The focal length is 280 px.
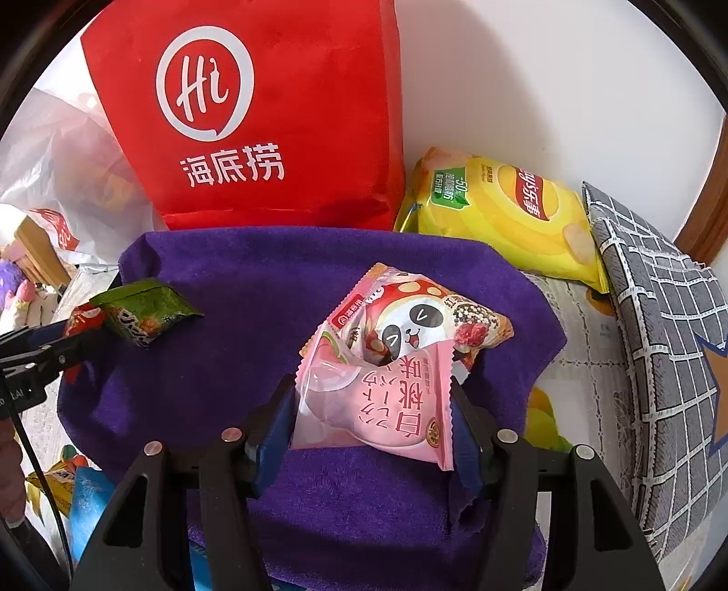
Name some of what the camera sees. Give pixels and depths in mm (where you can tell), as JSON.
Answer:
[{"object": "pale pink packet", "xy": [376, 408], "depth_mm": 94}, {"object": "yellow crisp bag", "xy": [501, 209], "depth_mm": 183}, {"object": "grey checked cushion", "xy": [659, 318]}, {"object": "tall red bag", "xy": [274, 113], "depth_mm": 121}, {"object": "pink panda packet", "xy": [419, 318], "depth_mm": 123}]

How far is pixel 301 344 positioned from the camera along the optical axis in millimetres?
174

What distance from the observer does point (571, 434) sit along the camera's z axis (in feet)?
0.42

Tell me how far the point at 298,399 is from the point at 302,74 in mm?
151

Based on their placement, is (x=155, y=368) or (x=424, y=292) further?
(x=155, y=368)

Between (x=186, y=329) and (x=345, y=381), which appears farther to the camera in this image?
(x=186, y=329)

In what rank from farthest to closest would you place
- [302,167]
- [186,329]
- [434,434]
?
[186,329] → [302,167] → [434,434]

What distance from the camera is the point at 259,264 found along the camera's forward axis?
0.21 m

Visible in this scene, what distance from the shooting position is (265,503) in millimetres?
120

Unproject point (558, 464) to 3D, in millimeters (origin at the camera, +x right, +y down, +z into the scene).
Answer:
(56, 46, 59)

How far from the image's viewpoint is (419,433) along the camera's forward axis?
9.0 centimetres

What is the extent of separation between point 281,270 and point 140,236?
17.6 centimetres

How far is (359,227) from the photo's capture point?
186mm

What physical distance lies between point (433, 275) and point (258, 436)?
14.7cm

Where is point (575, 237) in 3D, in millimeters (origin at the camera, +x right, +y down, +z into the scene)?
(168, -58, 178)

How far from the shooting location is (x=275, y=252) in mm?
203

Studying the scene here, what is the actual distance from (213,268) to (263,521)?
0.655 ft

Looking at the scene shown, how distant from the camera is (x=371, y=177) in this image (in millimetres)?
151
